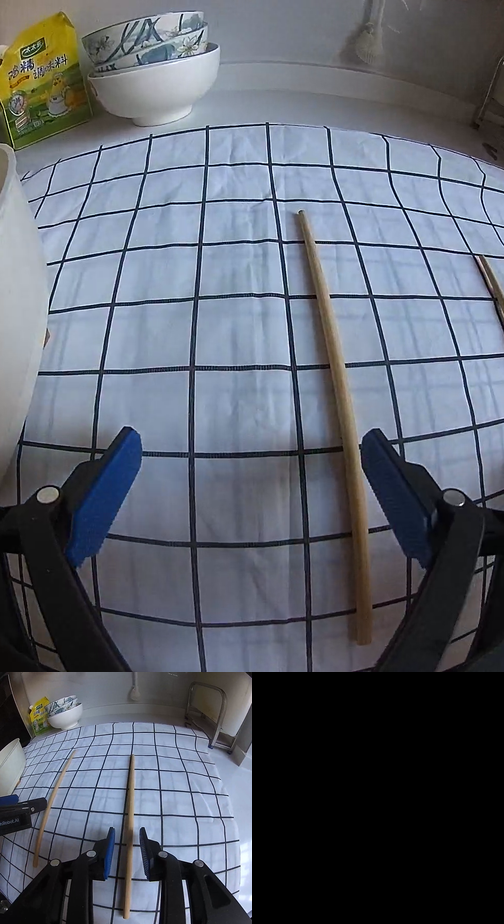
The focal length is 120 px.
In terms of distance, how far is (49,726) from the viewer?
0.371m

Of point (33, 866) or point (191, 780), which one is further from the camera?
point (191, 780)

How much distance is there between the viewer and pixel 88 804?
160mm

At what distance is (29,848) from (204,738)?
1.280 feet

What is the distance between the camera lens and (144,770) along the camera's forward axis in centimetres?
18.6

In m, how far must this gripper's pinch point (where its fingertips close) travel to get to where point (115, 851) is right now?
0.022

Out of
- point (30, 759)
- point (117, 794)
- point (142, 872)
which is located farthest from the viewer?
point (30, 759)

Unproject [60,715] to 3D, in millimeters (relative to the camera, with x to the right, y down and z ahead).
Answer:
(-203, -262, 264)

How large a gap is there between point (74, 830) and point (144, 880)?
104 mm

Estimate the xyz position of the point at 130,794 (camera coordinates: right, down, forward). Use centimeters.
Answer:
(0.7, -0.4, 16.2)

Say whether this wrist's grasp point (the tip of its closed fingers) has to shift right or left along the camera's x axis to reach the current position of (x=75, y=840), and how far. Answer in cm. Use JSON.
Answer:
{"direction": "left", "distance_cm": 6.5}

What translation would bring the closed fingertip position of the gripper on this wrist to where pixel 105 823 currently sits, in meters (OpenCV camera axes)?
(-0.027, -0.012, 0.016)

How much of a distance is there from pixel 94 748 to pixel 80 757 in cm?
3.6

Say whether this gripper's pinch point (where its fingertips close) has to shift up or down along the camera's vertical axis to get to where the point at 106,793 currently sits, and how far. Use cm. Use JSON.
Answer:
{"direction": "up", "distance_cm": 4.9}

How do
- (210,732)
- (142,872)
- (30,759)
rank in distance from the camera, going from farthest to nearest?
(30,759), (210,732), (142,872)

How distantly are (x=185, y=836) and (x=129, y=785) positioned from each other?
4.04 inches

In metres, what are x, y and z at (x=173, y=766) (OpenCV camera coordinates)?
(0.081, -0.055, 0.188)

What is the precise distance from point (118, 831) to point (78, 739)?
254 millimetres

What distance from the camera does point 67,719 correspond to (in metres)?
0.289

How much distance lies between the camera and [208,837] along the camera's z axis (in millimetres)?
118

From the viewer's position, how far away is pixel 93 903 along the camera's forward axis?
0.089 m

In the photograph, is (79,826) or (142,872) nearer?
(142,872)

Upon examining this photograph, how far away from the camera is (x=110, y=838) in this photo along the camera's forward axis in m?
0.095

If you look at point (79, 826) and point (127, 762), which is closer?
point (79, 826)

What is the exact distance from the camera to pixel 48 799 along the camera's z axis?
171 mm

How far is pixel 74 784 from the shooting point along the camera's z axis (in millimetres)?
183

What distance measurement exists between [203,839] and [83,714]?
0.536 metres
